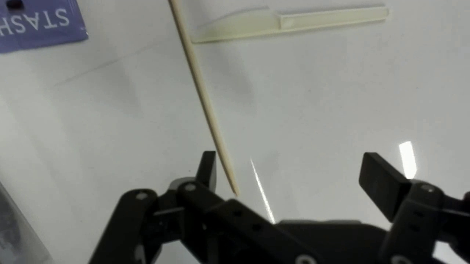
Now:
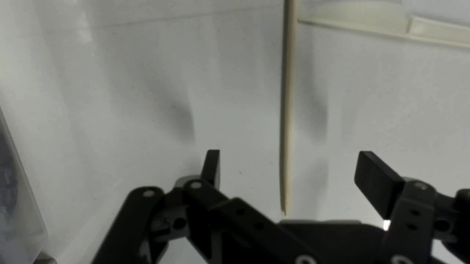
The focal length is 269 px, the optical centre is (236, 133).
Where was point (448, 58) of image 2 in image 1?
[321, 39]
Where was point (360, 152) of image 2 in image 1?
moved
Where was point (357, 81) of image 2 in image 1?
[256, 76]
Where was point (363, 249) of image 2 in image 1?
on the gripper
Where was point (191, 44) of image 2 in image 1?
[118, 82]
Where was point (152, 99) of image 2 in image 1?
[101, 132]
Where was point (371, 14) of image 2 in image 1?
[247, 23]
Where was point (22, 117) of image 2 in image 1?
[8, 171]
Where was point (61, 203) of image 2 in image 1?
[56, 231]
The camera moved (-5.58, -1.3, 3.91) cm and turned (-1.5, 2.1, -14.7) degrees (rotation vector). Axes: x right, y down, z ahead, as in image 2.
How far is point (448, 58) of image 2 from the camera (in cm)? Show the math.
Match in image 1: (321, 39)
Lens distortion: small
Without the rotation = (321, 39) rotated by (1.5, -2.1, 14.7) degrees = (333, 56)
Parallax in x = 333 - 448 = -115 px
Pixels from centre = 333 - 236 = 97 px
Depth = (focal length · move right - pixels from centre · move ahead) / parallax = (269 · (-5.58) - 97 · 3.91) / (-115) = (-1501.02 - 379.27) / (-115) = -1880.29 / (-115) = 16.4 cm
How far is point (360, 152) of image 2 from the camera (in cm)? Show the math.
Match in image 1: it moved, so can't triangulate
Estimated depth ≈ 15.9 cm
